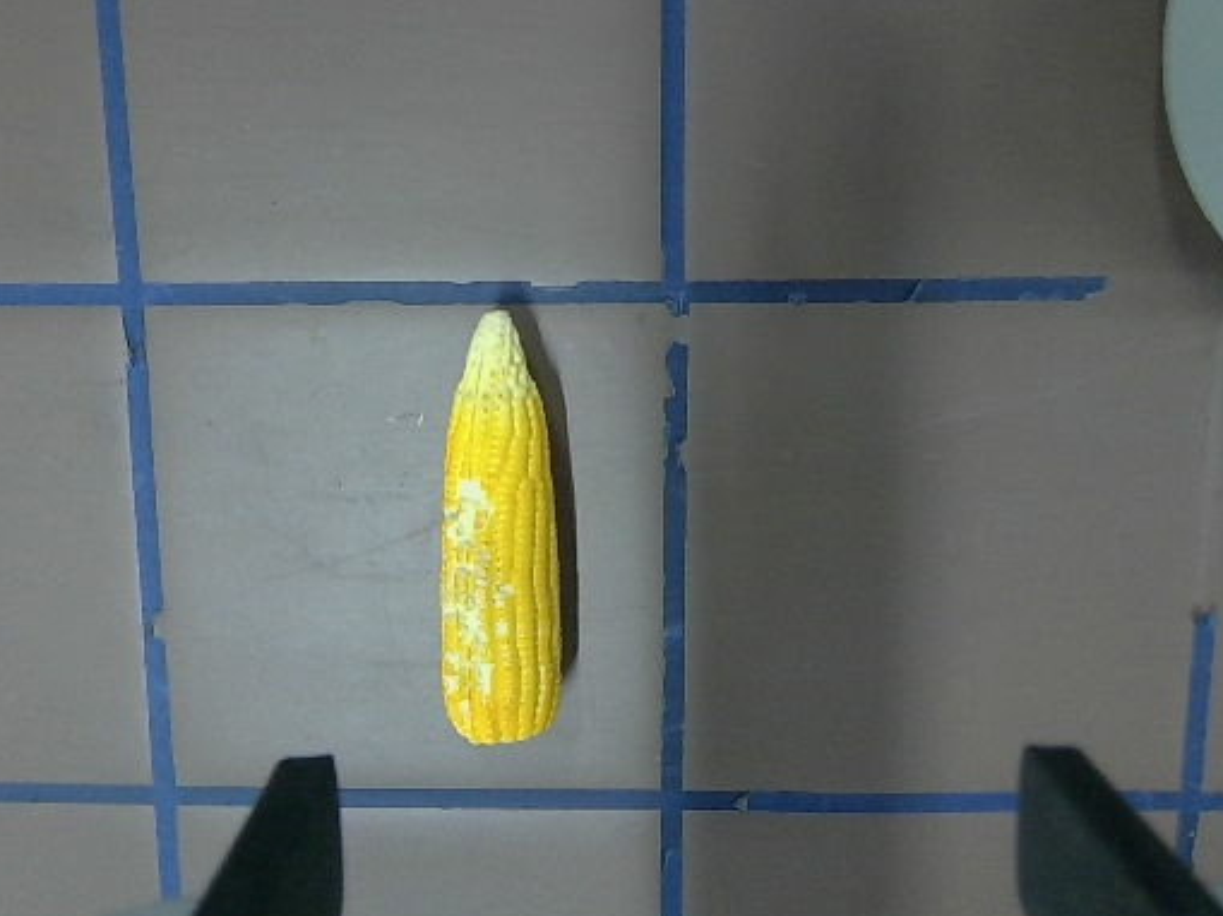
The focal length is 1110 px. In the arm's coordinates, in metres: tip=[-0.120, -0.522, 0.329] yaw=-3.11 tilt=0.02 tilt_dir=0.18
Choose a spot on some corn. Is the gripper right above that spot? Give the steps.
Corn: at (500, 546)
Going straight down, the gripper lands at: (631, 421)
Offset right in the picture: about -0.054 m
Offset up in the picture: about -0.044 m
Picture right, in the arm's axes = (cos(yaw), sin(yaw)) = (cos(-3.11), sin(-3.11)) = (-1.000, -0.032)
Picture up, in the arm's axes = (-sin(yaw), cos(yaw)) = (0.032, -1.000)
Move = offset right * picture right + offset up * picture up = -0.054 * (-1.000, -0.032) + (-0.044) * (0.032, -1.000) = (0.053, 0.046) m
New position = tip + move = (-0.120, -0.522) + (0.053, 0.046) = (-0.067, -0.476) m
Distance to move = sqrt(0.053^2 + 0.046^2) = 0.070 m
Lined up (within 0.02 m)? 0.070 >= 0.02, so no
